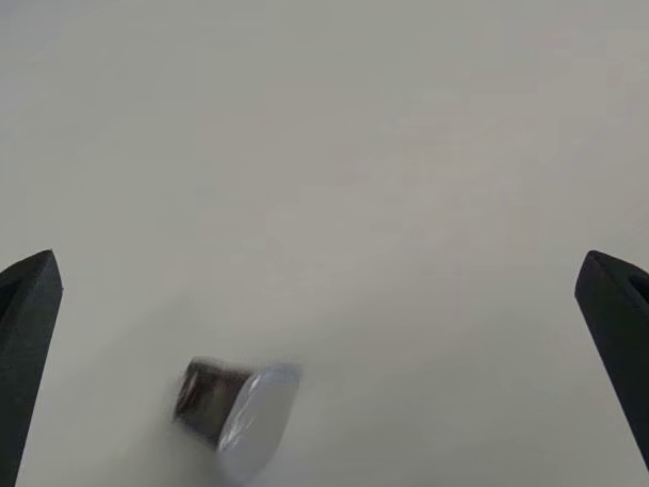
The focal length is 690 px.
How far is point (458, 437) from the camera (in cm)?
20.8
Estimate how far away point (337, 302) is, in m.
0.213
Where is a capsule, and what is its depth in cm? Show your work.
Pixel: (236, 417)
Edges: (177, 397), (284, 432)
Size in the image = sqrt((284 - 177)^2 + (432 - 397)^2) = 113 px
True size ≈ 3.2 cm
Depth = focal length * true size / size in the image = 690 * 3.2 / 113 = 19.5 cm
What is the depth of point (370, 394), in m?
0.210
